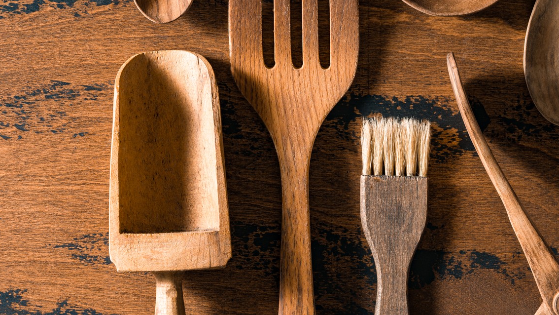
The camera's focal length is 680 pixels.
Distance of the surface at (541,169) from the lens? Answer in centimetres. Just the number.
43.8
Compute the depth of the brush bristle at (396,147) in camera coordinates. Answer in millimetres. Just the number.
420
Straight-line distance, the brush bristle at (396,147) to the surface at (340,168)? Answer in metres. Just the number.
0.040
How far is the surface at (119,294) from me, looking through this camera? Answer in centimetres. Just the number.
43.9
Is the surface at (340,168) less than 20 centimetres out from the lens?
Nope
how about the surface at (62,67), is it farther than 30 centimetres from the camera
Yep
